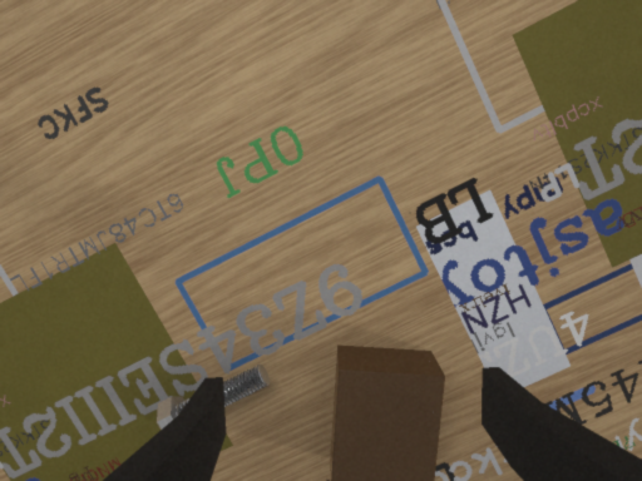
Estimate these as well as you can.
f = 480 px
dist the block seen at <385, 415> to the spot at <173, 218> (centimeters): 11.4
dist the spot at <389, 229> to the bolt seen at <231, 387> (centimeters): 9.1
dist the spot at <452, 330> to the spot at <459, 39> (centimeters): 11.6
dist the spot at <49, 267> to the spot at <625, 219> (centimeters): 23.8
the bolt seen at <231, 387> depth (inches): 7.7
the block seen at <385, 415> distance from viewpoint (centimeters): 18.0
